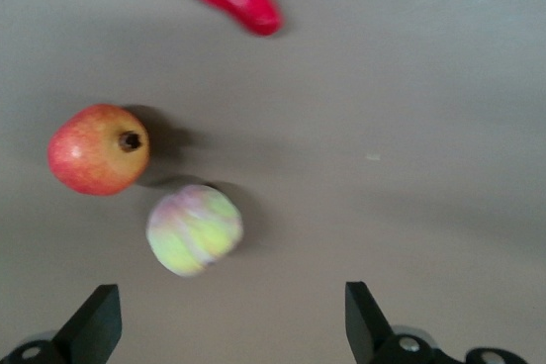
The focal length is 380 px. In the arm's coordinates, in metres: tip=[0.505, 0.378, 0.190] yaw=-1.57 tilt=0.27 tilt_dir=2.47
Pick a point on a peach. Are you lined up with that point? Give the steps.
Peach: pixel (194, 229)
Where the gripper would land: (279, 151)
Offset right in the image ≈ -0.060 m
Offset up in the image ≈ -0.046 m
Image right, in the arm's axes = (cos(yaw), sin(yaw)) = (cos(-1.57), sin(-1.57)) = (0.001, -1.000)
Image up, in the arm's axes = (-sin(yaw), cos(yaw)) = (1.000, 0.001)
Move = offset right · image right + offset up · image up = -0.060 · (0.001, -1.000) + (-0.046) · (1.000, 0.001) = (-0.046, 0.060) m
New position = tip + move = (0.505, 0.378) + (-0.046, 0.060) = (0.459, 0.438) m
Distance to move = √((-0.046)² + 0.060²) = 0.076 m
Lined up (within 0.02 m)? 0.076 ≥ 0.02, so no
